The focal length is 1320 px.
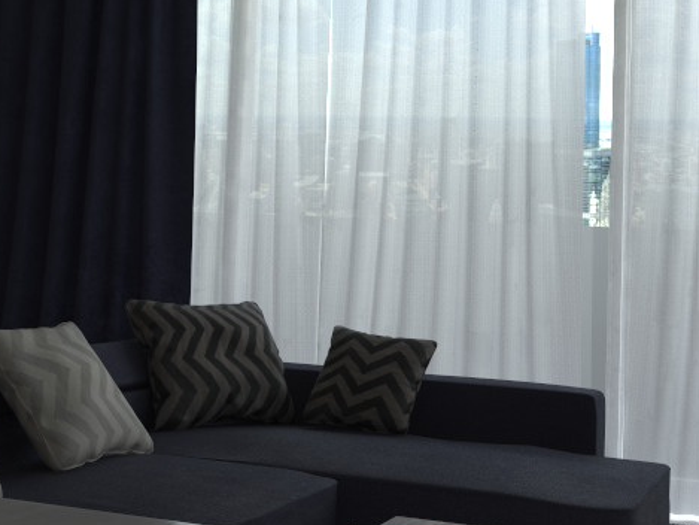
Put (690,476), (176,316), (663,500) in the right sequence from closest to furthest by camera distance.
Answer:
(663,500) → (176,316) → (690,476)

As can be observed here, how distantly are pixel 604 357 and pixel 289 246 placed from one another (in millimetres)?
1396

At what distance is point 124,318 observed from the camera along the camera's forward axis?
593cm

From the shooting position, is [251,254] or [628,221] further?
[251,254]

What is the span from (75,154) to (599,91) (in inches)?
93.6

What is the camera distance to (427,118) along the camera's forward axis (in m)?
5.45

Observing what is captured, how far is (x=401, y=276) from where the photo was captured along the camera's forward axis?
5473 mm

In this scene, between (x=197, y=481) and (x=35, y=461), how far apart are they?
0.55m

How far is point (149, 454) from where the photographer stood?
4110 mm

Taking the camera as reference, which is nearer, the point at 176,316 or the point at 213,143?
the point at 176,316

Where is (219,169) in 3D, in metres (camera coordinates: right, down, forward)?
(-0.58, -0.42, 5.85)

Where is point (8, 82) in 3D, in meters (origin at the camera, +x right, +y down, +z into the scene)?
(-1.60, -0.84, 6.10)

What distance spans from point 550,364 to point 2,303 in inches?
101

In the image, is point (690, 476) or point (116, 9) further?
point (116, 9)

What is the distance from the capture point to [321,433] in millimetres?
4525

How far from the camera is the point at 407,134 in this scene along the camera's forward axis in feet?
18.1

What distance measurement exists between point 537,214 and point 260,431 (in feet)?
4.96

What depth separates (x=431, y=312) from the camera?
544 cm

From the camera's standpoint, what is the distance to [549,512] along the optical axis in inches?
148

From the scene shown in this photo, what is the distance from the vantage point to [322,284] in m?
5.62

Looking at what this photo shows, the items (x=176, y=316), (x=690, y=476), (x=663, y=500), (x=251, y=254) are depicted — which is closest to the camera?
(x=663, y=500)

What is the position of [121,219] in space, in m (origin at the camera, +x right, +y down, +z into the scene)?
(-1.02, -0.19, 5.89)

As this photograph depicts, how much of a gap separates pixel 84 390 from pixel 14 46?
276 cm
